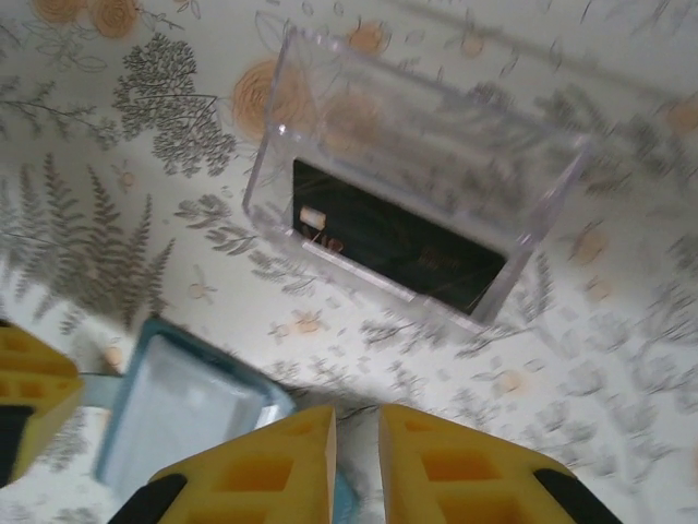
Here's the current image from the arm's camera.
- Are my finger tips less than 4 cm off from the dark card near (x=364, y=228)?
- No
